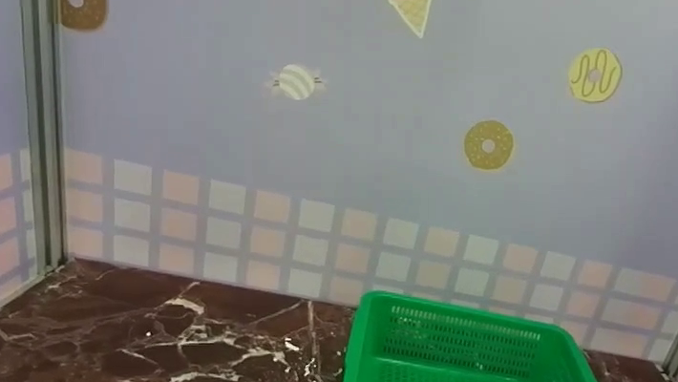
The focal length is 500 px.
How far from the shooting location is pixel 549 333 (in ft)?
2.475

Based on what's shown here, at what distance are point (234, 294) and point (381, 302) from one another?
296mm

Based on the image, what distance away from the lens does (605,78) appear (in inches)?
31.55

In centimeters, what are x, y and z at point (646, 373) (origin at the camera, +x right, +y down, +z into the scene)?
(59.2, 35.2, 84.8)

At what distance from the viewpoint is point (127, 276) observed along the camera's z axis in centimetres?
93.8

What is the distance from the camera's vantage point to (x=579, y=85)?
811 mm

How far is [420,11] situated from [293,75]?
22.7 cm

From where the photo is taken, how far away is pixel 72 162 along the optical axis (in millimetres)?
972

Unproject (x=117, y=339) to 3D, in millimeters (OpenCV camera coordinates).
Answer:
(-305, 212, 767)

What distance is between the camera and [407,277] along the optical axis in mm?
949

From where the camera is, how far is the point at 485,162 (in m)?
0.865

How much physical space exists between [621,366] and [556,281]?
8.42 inches

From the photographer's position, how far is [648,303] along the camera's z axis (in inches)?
35.10

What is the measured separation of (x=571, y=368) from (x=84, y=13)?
2.989 ft

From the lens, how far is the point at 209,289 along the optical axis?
934 millimetres

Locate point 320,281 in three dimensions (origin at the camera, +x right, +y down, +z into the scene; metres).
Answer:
(-0.034, 0.172, 0.974)
